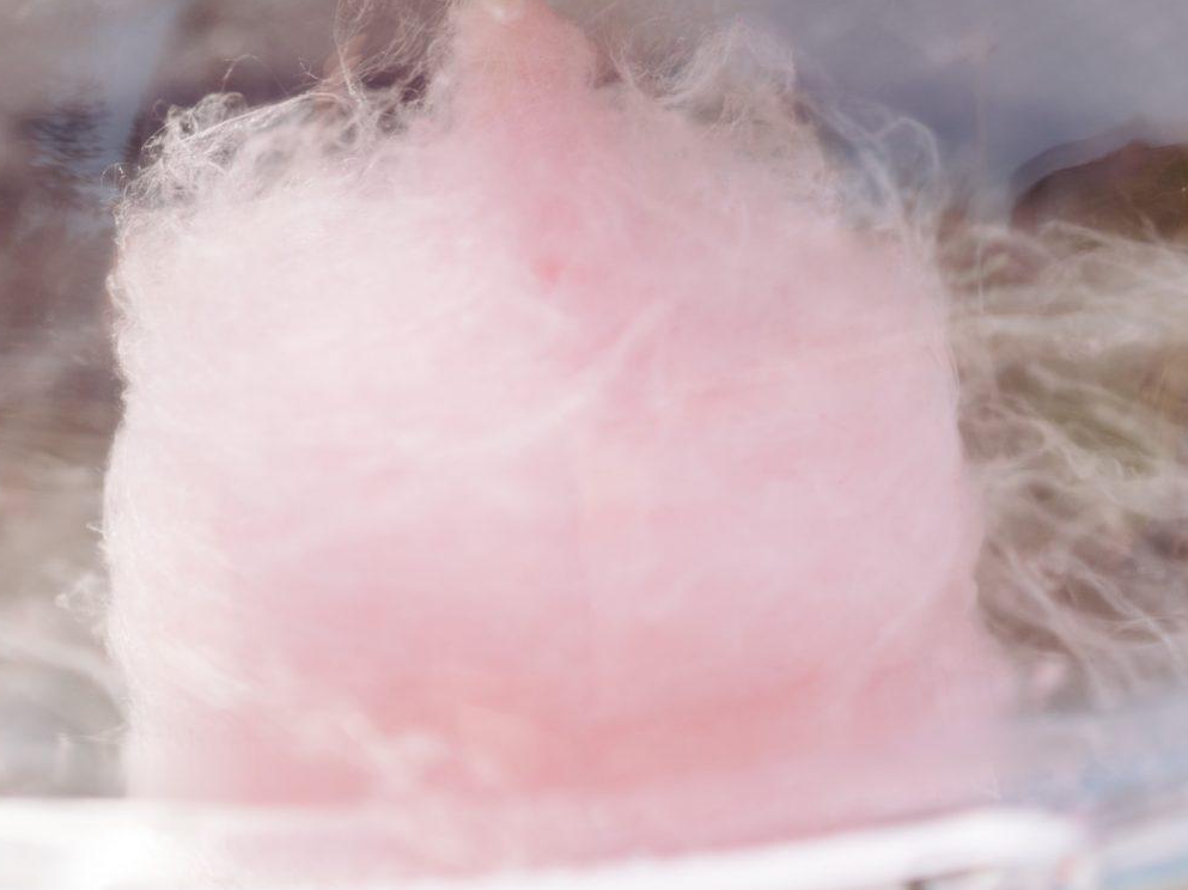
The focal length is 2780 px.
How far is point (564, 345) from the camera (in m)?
0.437
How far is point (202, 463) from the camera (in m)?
0.444
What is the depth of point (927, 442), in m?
0.448
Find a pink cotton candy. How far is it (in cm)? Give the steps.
Position in the image: (535, 469)
Opposite edges: (123, 300), (998, 675)
Size in pixels = sqrt((998 - 123)^2 + (675 - 300)^2) = 952 px
Real size: about 15.0 cm
Distance = focal length * real size / size in pixels = 2780 * 15.0 / 952 = 43.8 cm
